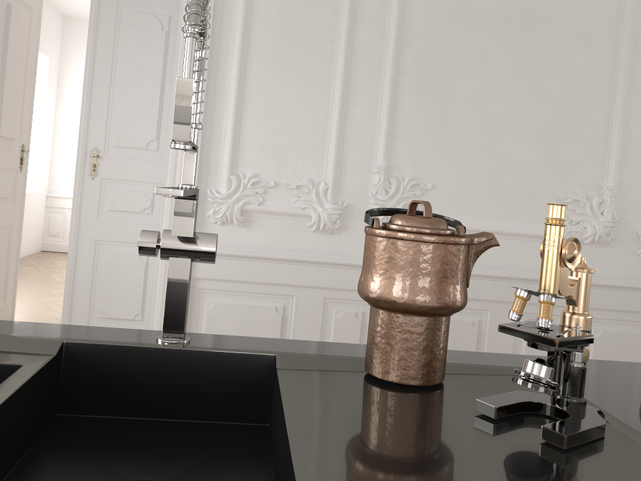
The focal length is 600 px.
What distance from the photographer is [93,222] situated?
12.6 feet

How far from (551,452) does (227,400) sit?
506mm

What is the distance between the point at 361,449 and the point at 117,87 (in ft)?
11.7

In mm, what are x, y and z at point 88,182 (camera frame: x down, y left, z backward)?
(-369, 1490, -3804)

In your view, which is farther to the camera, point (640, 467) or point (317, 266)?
point (317, 266)

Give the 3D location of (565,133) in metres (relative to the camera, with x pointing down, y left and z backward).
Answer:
(-0.64, -1.47, -3.58)

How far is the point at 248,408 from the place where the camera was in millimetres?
1009

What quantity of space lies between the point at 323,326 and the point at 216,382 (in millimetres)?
2521

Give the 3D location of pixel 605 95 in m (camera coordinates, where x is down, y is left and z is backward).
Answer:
(-0.88, -1.73, -3.59)

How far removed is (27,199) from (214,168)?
16.9 feet

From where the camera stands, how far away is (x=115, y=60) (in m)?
3.76

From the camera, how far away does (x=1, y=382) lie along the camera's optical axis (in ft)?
2.84

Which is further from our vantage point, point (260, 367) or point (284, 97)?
point (284, 97)

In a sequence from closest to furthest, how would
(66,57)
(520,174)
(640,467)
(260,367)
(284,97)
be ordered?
(640,467) < (260,367) < (284,97) < (520,174) < (66,57)

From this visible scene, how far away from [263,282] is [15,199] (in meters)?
2.10

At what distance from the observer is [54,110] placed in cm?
810

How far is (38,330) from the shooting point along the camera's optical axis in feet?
3.35

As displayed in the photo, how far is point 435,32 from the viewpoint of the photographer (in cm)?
343

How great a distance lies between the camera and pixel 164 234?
101 cm

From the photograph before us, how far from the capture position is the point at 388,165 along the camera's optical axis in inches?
136

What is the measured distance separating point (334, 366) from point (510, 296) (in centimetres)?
283

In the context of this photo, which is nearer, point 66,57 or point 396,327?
point 396,327

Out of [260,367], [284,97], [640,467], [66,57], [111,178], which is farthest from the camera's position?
[66,57]
